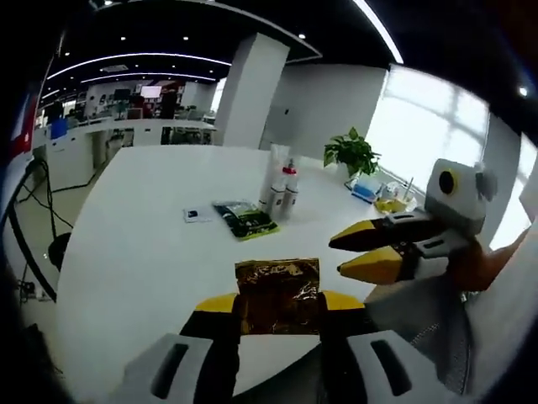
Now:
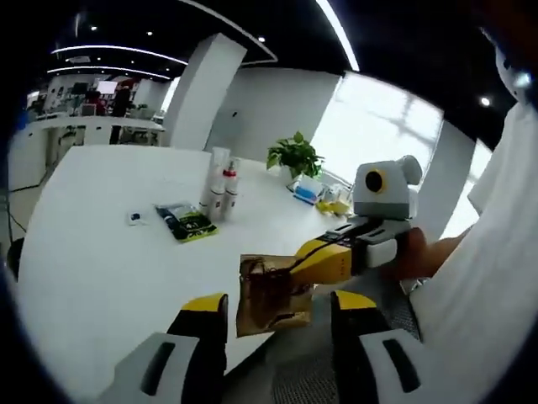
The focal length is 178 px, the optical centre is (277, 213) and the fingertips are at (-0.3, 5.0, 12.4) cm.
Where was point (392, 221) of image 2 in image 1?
[454, 232]
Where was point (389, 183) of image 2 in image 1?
[461, 187]
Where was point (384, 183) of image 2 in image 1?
[456, 186]
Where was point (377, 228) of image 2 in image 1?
[436, 236]
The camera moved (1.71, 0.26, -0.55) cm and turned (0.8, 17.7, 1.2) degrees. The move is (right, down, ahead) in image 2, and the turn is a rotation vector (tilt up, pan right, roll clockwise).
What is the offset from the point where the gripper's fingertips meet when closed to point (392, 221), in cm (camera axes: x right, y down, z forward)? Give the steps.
In image 1: (454, 232)
Lens distortion: too large to triangulate
Estimated depth ≈ 16.5 cm
Right of the camera ≈ 12.7 cm
Down from the camera ≈ 0.9 cm
From the fingertips = (right, down, depth) - fingertips = (12.7, 0.9, 16.5) - (-0.3, 5.0, 12.4) = (13.0, -4.1, 4.1) cm
Between the fingers? no
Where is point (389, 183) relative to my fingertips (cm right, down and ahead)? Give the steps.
In image 1: (461, 187)
Lens distortion: too large to triangulate
Estimated depth ≈ 16.3 cm
Right of the camera ≈ 12.1 cm
Down from the camera ≈ -3.2 cm
From the fingertips = (right, down, depth) - fingertips = (12.1, -3.2, 16.3) - (-0.3, 5.0, 12.4) = (12.4, -8.2, 3.9) cm
Between the fingers? no
